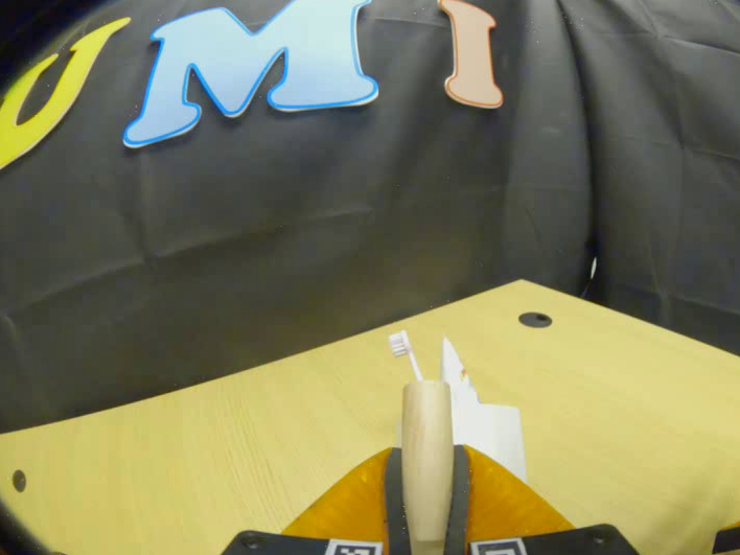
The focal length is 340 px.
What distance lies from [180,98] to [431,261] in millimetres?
615

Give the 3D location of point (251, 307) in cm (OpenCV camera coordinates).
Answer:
(-20.4, 5.5, 54.4)

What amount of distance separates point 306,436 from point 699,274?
1033mm

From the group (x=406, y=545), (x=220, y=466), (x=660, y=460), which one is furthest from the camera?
(x=220, y=466)

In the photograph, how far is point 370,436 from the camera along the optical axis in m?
0.324

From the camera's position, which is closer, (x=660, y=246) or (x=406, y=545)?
(x=406, y=545)

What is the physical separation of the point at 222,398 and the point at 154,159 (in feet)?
1.410

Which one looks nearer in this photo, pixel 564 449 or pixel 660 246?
pixel 564 449

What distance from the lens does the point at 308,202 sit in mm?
556

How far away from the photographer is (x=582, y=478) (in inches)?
8.28

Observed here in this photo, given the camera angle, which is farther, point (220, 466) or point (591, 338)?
point (591, 338)

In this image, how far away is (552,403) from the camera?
329 millimetres

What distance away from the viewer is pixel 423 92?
0.589 meters

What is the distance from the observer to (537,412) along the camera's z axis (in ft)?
1.054

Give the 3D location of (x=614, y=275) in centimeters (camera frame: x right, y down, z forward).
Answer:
(76.7, -2.4, 85.6)

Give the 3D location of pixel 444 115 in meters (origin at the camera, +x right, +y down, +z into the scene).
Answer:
(0.145, -0.398, 0.627)

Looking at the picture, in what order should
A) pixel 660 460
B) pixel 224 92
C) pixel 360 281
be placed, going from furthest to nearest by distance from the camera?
1. pixel 360 281
2. pixel 224 92
3. pixel 660 460

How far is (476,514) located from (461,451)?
4.6 centimetres

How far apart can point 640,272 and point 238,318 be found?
106.3cm

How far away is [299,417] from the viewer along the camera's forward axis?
365mm

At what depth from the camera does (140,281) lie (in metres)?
0.450

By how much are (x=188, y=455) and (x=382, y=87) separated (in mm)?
729

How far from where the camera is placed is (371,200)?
0.606m
